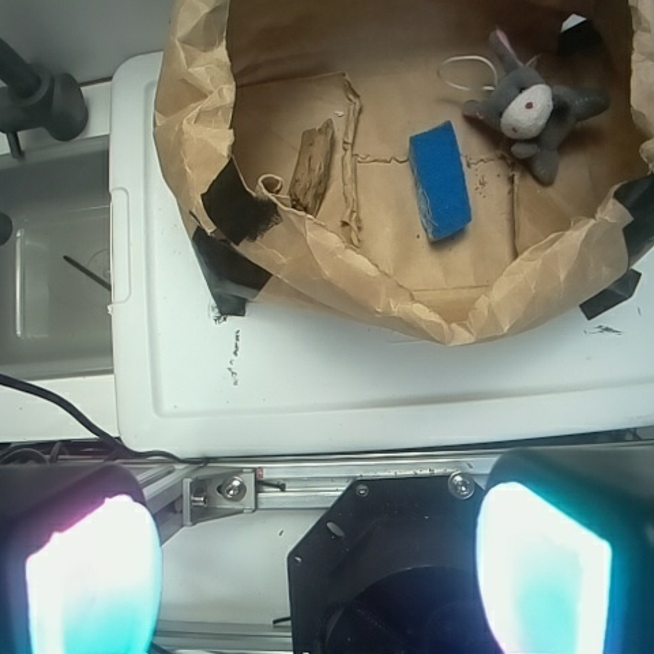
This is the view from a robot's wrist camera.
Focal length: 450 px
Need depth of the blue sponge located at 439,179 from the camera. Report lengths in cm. 27.1 cm
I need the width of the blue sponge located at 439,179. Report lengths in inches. 1.2 in
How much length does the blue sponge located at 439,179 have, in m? 0.068 m
